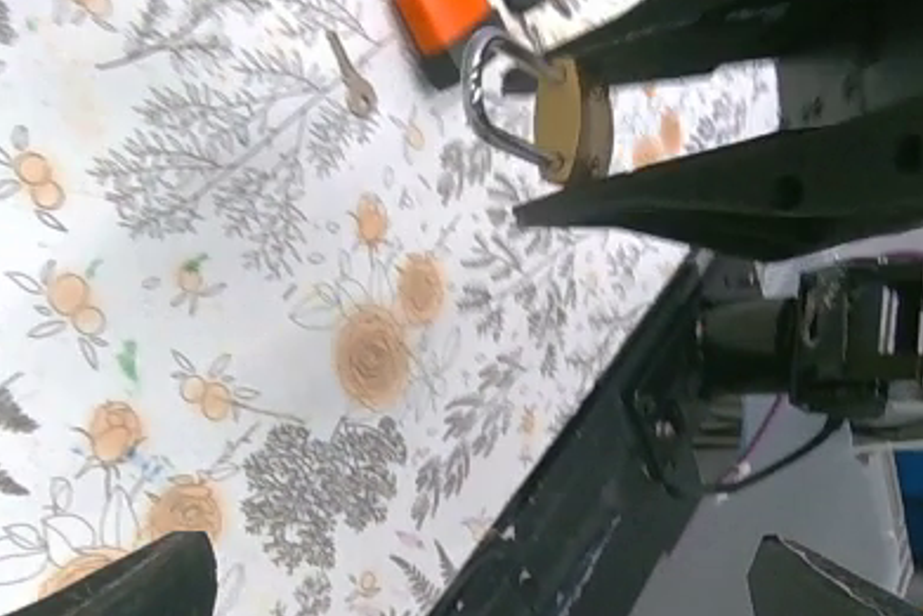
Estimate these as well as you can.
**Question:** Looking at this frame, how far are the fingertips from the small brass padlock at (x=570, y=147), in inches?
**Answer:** Something like 5.0 inches.

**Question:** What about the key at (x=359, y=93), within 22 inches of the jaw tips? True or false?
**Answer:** True

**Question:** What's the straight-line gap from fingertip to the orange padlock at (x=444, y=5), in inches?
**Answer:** About 11.9 inches.

